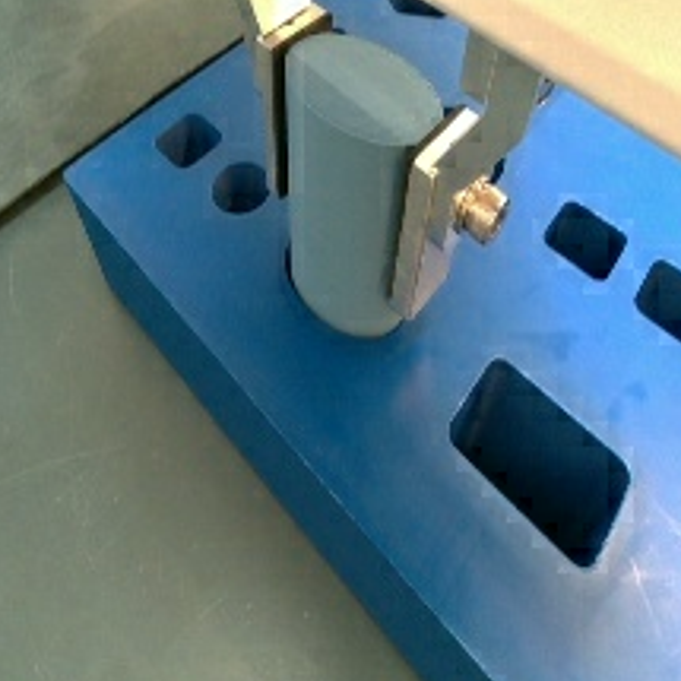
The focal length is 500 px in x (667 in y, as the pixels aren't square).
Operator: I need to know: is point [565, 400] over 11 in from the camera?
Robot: nope
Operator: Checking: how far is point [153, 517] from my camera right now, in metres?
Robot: Roughly 0.180 m from the viewpoint.
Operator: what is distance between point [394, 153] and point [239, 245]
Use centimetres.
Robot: roughly 7.9 cm
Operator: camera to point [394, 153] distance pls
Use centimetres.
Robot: I'd say 11.1 cm.
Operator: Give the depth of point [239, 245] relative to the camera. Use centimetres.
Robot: Roughly 17.4 cm.
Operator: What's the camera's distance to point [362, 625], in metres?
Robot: Maybe 0.165 m.
